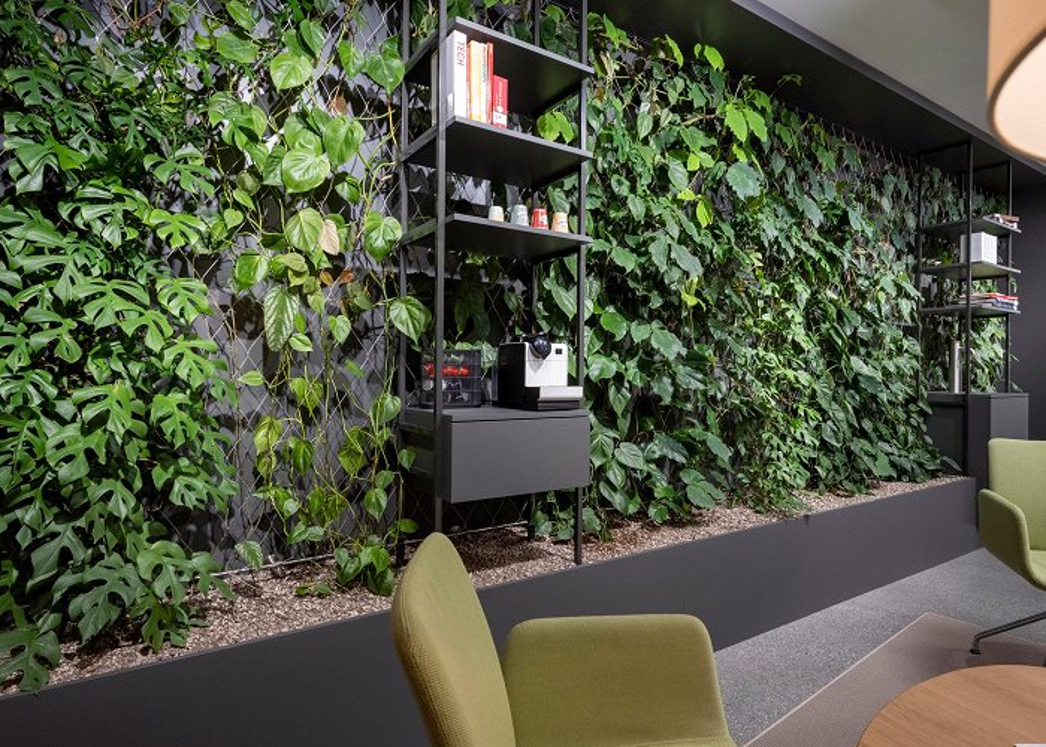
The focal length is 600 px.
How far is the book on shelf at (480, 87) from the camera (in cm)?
206.2
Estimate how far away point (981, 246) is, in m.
4.340
